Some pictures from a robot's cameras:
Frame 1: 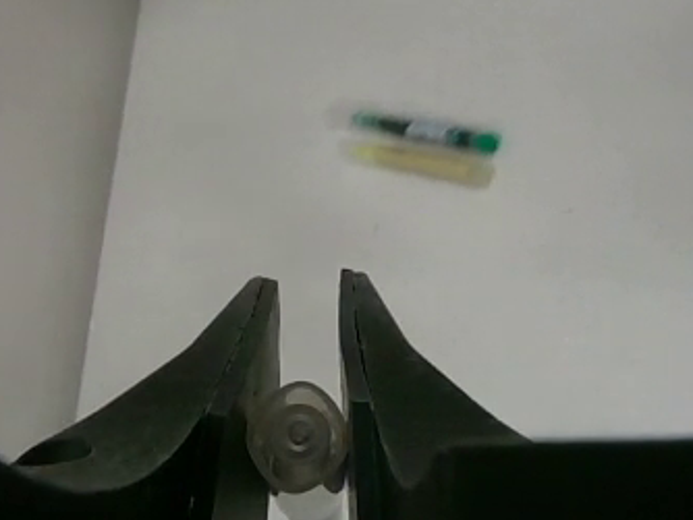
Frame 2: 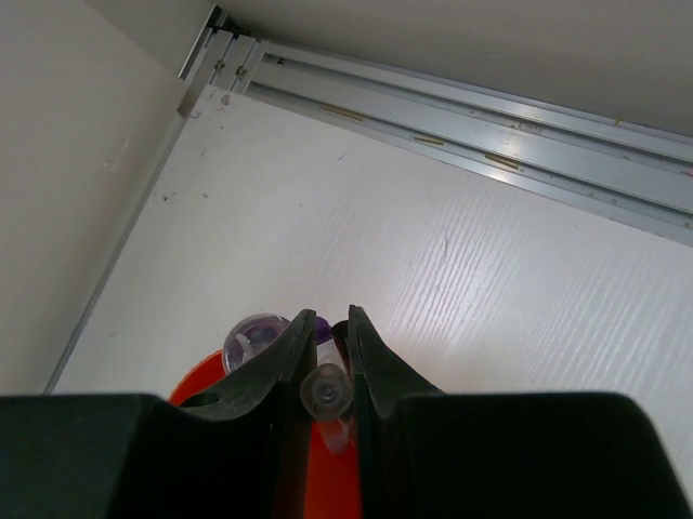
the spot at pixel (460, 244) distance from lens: 0.28 meters
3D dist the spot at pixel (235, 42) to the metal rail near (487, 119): 0.26 meters
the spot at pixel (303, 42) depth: 0.39 meters
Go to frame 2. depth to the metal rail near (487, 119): 0.30 meters
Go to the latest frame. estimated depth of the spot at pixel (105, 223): 0.40 meters
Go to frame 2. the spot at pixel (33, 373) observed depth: 0.39 meters
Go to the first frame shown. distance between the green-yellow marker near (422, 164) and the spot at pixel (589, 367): 0.14 meters
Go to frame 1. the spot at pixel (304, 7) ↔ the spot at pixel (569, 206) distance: 0.28 meters
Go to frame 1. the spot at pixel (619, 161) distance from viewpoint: 0.32 meters
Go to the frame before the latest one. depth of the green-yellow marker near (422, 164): 0.41 meters
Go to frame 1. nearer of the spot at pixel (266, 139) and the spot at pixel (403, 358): The spot at pixel (403, 358)
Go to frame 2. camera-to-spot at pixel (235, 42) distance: 0.41 meters
